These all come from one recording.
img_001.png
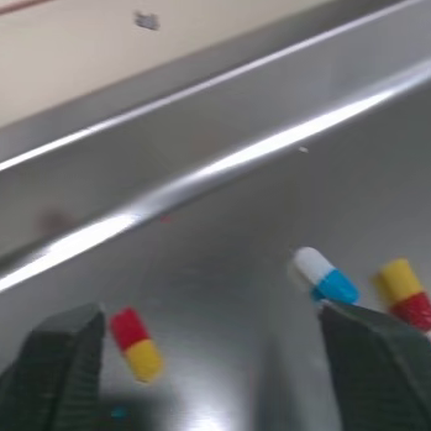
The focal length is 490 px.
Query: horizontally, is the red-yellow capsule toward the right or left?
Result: left
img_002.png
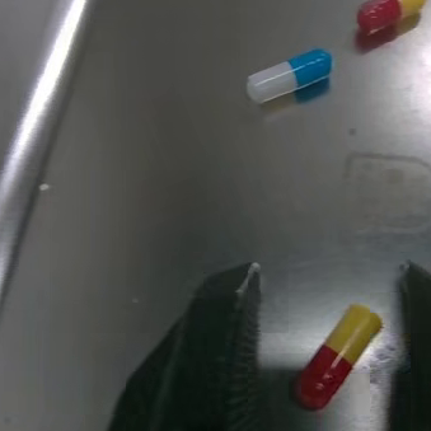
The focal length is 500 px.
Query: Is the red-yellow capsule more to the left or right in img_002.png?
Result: right
